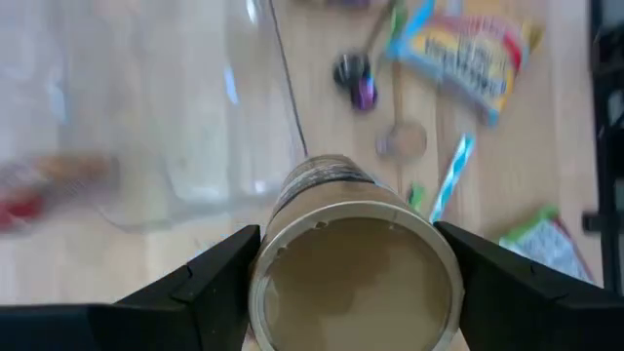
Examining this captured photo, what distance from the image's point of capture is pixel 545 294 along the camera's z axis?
59mm

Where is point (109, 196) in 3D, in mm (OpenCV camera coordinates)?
(-222, 19, 340)

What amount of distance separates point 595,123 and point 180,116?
1.530ft

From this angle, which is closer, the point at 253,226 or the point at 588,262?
the point at 253,226

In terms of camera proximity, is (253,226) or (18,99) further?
(18,99)

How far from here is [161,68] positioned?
344 mm

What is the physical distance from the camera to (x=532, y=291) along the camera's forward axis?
6.1cm

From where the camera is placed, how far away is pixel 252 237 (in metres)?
0.094

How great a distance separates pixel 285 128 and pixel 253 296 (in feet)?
0.926

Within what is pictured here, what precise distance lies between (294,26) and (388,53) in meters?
0.108

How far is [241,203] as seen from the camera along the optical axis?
345 mm

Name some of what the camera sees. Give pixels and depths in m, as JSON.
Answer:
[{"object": "round wall", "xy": [260, 258], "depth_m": 0.077}, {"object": "tin can", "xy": [352, 263], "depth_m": 0.079}]

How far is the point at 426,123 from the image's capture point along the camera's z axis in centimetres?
35.1

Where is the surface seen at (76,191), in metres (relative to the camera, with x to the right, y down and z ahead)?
(-0.258, 0.014, 0.339)

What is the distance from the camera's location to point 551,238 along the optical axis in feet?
1.057

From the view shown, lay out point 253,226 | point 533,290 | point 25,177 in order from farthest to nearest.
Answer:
point 25,177 → point 253,226 → point 533,290

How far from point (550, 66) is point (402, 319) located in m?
0.401

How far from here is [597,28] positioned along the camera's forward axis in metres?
0.355
